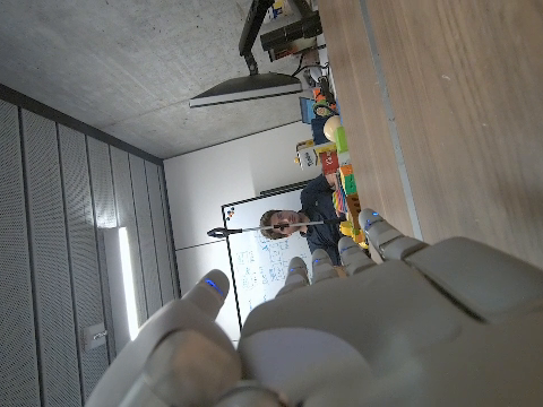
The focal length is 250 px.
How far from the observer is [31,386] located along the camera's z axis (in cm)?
108.5

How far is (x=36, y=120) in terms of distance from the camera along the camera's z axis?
143.0cm

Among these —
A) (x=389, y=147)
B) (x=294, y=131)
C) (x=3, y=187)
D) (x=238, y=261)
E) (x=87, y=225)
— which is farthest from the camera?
(x=294, y=131)

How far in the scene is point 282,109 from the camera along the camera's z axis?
6.840 feet

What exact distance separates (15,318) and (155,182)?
4.606 feet

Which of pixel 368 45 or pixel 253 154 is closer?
pixel 368 45

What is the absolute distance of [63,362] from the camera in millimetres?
1238

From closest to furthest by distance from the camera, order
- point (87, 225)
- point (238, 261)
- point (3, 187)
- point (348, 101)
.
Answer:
point (348, 101) < point (3, 187) < point (87, 225) < point (238, 261)

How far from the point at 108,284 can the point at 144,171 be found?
96.9 cm

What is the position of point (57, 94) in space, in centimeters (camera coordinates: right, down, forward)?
(-121.8, -56.7, 144.2)

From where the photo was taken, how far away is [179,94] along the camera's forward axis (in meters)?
1.659

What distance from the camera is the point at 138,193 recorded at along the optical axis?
82.07 inches

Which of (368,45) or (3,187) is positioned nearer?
(368,45)

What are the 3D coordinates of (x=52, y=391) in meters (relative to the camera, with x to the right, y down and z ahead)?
(-1.051, 0.832, 1.156)

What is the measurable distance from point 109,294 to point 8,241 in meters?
0.602

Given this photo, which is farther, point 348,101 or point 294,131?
point 294,131

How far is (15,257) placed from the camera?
1.157 m

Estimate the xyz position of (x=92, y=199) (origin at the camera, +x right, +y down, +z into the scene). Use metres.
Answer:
(-1.180, -0.021, 1.642)

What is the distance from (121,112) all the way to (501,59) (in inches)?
78.60

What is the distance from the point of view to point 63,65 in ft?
4.160

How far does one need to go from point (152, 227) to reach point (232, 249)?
0.733 metres

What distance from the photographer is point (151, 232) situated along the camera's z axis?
2.122 meters

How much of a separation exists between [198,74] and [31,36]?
2.409ft
